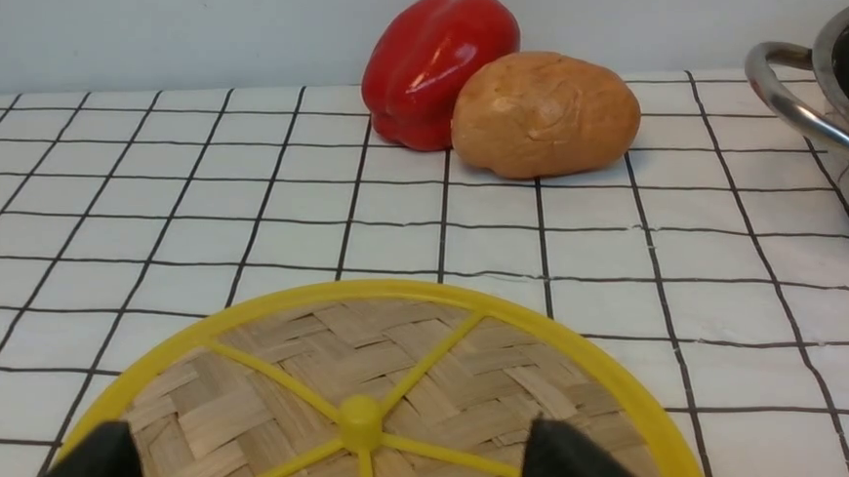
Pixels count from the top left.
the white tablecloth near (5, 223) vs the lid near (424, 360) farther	white tablecloth
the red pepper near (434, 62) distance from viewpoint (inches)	18
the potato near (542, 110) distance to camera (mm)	425
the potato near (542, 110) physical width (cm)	6
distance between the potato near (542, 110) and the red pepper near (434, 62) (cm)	6
